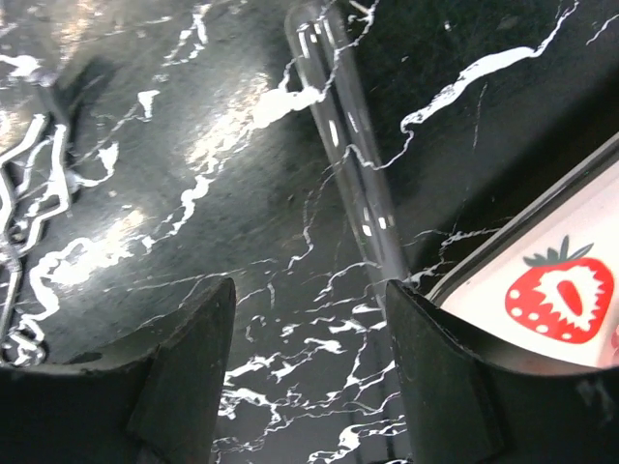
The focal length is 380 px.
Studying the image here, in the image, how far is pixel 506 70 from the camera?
0.128m

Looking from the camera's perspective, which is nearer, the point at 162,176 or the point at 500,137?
the point at 500,137

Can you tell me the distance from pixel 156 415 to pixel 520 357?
0.069 m

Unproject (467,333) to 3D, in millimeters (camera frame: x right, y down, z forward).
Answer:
(36, 23, 88)

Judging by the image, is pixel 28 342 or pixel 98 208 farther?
pixel 28 342

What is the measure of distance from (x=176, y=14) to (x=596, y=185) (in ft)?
0.518

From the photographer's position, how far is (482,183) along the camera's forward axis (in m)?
0.153

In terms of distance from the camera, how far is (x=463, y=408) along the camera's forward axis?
2.62 inches

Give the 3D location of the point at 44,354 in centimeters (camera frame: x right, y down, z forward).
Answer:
(-18.1, 7.9, 25.2)

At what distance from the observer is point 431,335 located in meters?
0.087

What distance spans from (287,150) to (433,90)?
0.059 meters

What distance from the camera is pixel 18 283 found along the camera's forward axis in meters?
0.215

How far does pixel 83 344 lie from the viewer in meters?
0.242

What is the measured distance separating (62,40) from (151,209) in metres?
0.073

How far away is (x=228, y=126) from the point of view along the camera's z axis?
150 millimetres

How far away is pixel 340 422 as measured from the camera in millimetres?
263

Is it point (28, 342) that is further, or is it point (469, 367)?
point (28, 342)

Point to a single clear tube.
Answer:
[348, 146]
